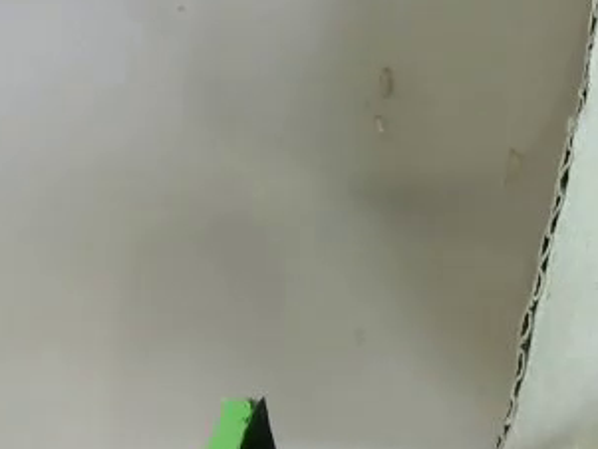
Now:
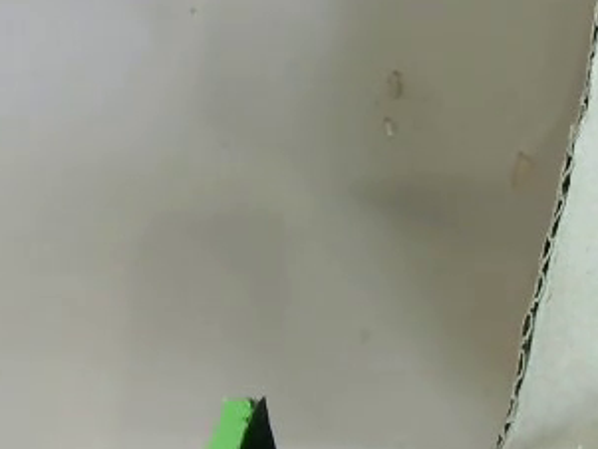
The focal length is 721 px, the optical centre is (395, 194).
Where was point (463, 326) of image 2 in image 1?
[459, 324]
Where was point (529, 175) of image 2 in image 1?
[523, 172]
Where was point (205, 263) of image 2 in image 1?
[200, 262]
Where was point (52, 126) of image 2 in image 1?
[46, 127]
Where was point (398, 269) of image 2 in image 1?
[392, 267]
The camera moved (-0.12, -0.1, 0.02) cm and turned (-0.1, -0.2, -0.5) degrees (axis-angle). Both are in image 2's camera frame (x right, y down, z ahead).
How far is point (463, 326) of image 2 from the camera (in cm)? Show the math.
Match in image 1: (459, 324)
Lens distortion: small
With the camera's turn undone = (459, 324) rotated by (0.1, 0.2, 0.5) degrees = (460, 323)
Shift in x = 460 - 463 = -3 px, too small to triangulate
Depth by eye ~ 24.2 cm
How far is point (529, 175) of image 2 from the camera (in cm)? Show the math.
Match in image 1: (523, 172)
Lens distortion: small
With the camera's turn undone = (523, 172) rotated by (0.1, 0.2, 0.5) degrees = (526, 172)
Shift in x = 526 - 529 = -3 px, too small to triangulate
Depth by eye ~ 23.7 cm
